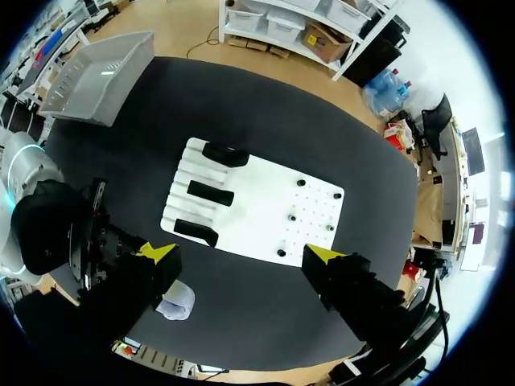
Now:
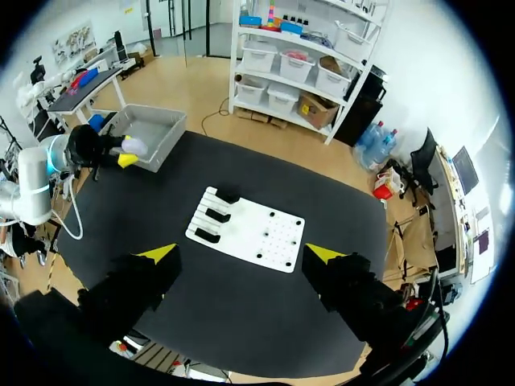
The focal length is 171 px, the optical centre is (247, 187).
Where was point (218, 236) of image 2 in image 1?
[213, 233]
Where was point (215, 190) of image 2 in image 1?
[202, 143]
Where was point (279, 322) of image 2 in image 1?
[301, 325]
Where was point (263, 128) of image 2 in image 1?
[261, 56]
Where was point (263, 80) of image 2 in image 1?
[262, 6]
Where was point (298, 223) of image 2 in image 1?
[337, 196]
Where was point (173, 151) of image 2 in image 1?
[135, 89]
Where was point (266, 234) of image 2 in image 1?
[292, 217]
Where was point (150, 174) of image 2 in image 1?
[104, 132]
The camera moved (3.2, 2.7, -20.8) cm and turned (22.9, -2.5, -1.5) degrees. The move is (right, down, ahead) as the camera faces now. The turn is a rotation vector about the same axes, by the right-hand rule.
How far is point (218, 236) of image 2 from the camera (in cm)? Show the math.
Same point in image 1: (213, 233)
Lens distortion: small
With the camera's turn undone = (213, 233) rotated by (-22.9, 2.5, 1.5) degrees = (212, 318)
Parallax in y = 318 − 236 = 82 px
Pixels from centre = 318 − 187 = 131 px
Depth = (focal length × move down − pixels from centre × move ahead) ÷ parallax = (171 × 2.7 − 131 × (-20.8)) ÷ 82 = (461.7 − (-2724.8)) ÷ 82 = 3186.5 ÷ 82 = 38.9 cm
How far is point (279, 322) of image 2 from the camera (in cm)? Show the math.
Same point in image 1: (301, 325)
Lens distortion: too large to triangulate
Estimated depth ≈ 32.6 cm
